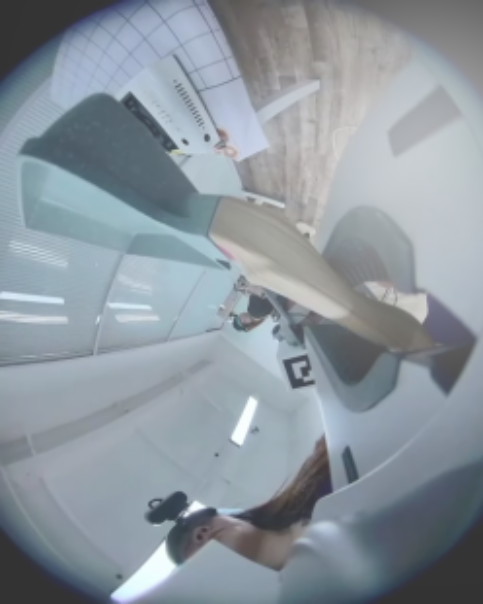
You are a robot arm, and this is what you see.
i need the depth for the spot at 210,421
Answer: That's 2.13m.
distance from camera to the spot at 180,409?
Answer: Depth: 2.04m.
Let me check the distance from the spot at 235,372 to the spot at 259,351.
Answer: I'd say 0.90m.
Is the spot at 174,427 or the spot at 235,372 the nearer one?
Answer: That would be the spot at 174,427.
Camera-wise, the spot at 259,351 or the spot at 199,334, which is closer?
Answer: Pretty sure it's the spot at 199,334.
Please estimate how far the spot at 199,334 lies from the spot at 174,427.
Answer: About 1.74m.
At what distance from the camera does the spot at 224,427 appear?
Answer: Approximately 2.15m.
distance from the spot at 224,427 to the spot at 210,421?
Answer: Approximately 0.29m.
